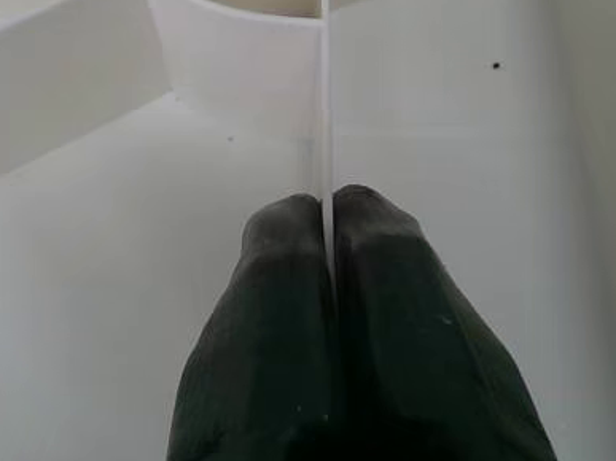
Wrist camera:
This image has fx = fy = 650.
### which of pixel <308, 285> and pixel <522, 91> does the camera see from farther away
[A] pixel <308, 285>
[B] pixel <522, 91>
[B] pixel <522, 91>

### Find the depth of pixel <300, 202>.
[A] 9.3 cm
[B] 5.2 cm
[A] 9.3 cm

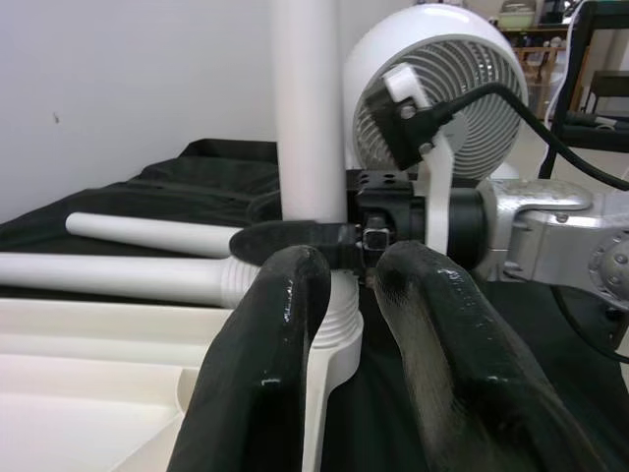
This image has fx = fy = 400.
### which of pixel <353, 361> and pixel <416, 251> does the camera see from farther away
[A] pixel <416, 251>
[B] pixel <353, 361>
[B] pixel <353, 361>

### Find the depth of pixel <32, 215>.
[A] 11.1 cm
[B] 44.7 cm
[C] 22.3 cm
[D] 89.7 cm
[B] 44.7 cm

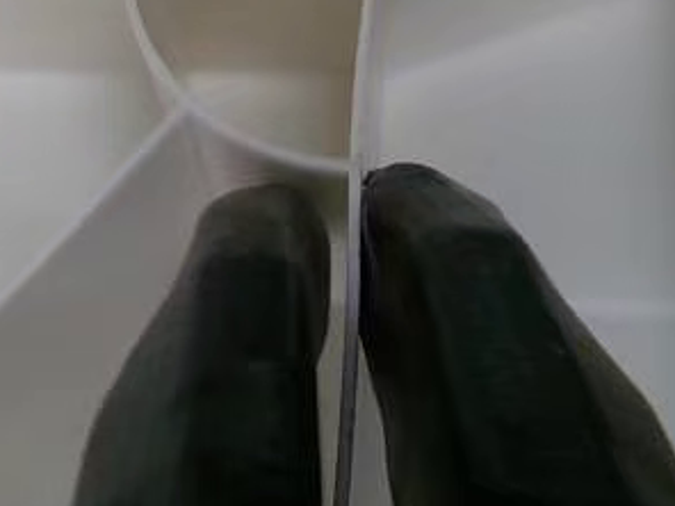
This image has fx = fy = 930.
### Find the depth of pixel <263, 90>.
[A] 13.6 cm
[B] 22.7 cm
[A] 13.6 cm

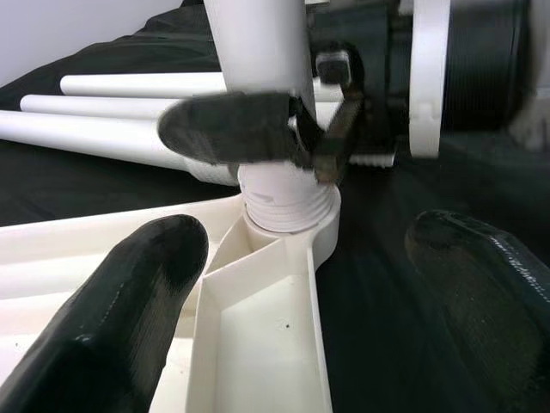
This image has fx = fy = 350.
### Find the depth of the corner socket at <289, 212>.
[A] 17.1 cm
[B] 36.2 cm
[A] 17.1 cm

